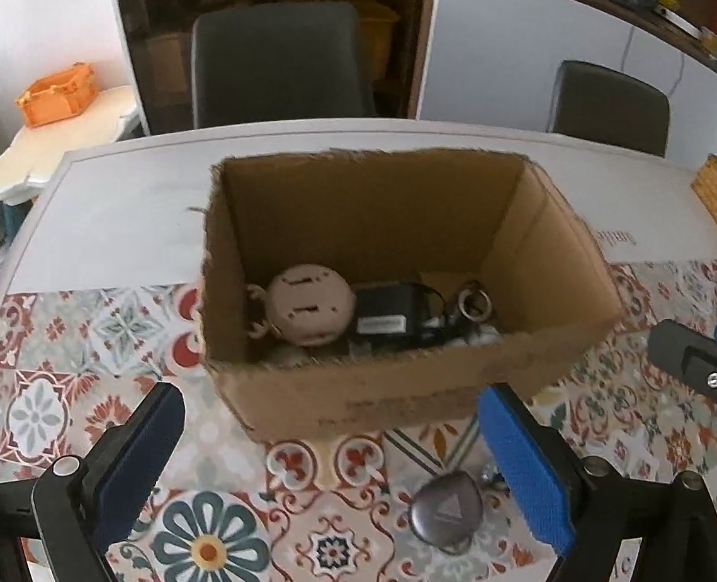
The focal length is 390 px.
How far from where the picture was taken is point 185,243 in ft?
1.271

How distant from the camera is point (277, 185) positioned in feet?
0.843

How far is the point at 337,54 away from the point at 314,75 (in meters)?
0.071

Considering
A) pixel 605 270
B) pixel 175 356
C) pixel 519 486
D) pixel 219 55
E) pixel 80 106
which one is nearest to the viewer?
pixel 519 486

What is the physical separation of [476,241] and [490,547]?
263 millimetres

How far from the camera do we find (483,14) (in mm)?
768

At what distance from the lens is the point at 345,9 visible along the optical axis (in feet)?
2.233

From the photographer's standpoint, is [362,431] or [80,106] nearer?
[362,431]

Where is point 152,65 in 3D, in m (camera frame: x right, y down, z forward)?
(-0.609, -0.679, 0.898)

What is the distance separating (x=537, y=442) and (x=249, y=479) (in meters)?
0.243

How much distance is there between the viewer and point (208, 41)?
2.134 feet

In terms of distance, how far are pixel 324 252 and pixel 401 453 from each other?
0.580 ft

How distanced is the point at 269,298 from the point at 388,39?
103.6 cm

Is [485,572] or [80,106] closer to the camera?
[485,572]

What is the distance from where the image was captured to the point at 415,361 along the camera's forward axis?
17.2 centimetres

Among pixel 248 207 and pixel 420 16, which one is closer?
pixel 248 207

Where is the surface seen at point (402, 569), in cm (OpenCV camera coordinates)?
(3.6, 20.4, 22.9)

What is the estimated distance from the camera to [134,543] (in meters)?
0.214

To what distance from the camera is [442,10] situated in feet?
2.504

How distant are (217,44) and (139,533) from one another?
0.848 m

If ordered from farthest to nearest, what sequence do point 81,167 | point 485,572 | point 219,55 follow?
point 219,55
point 81,167
point 485,572

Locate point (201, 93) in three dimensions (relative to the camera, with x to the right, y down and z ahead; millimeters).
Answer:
(-334, -429, 710)

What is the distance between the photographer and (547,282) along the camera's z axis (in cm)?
27.0
